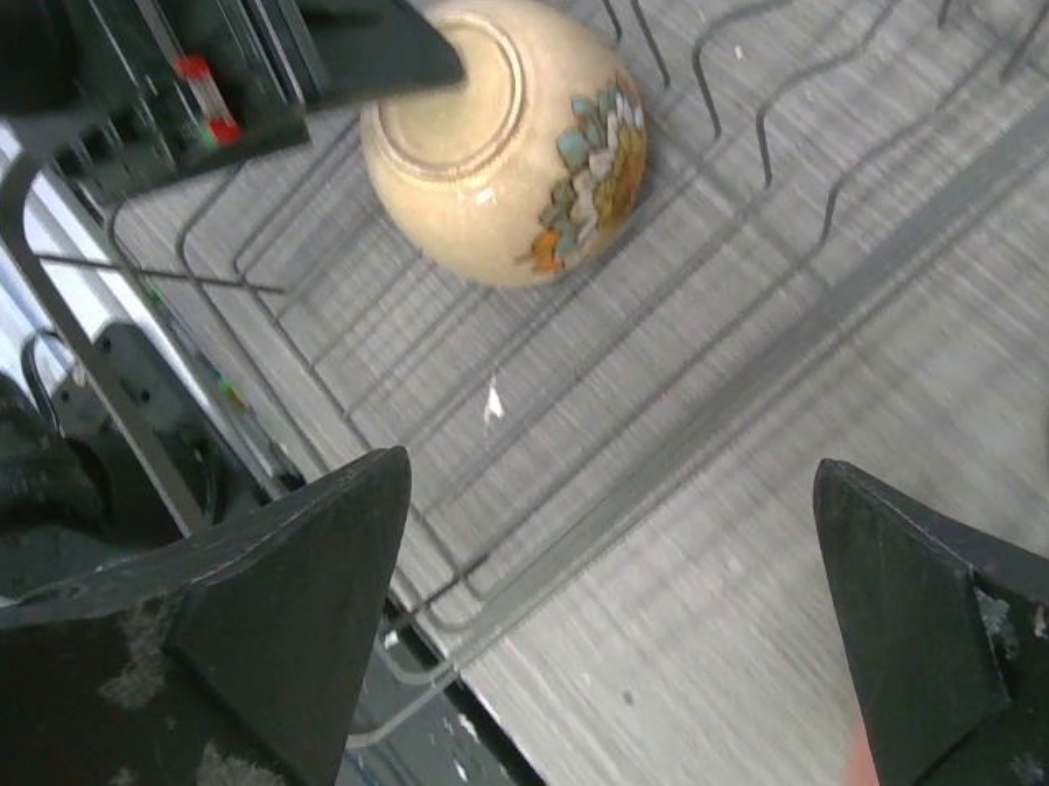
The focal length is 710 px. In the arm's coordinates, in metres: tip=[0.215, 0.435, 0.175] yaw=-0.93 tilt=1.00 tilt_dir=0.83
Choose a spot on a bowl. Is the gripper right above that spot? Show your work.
Bowl: at (501, 152)
Going straight down, the gripper lands at: (717, 467)
Offset right in the image ≈ -0.059 m
Offset up in the image ≈ 0.106 m
Image right, in the arm's axes = (cos(yaw), sin(yaw)) = (cos(-0.93), sin(-0.93)) = (0.598, -0.802)
Image up, in the arm's axes = (-sin(yaw), cos(yaw)) = (0.802, 0.598)
Move = offset right × image right + offset up × image up = -0.059 × (0.598, -0.802) + 0.106 × (0.802, 0.598) = (0.050, 0.111) m
New position = tip + move = (0.215, 0.435) + (0.050, 0.111) = (0.265, 0.546) m
Length of the move = √(0.050² + 0.111²) = 0.122 m
Lined up (within 0.02 m)? 0.122 ≥ 0.02, so no
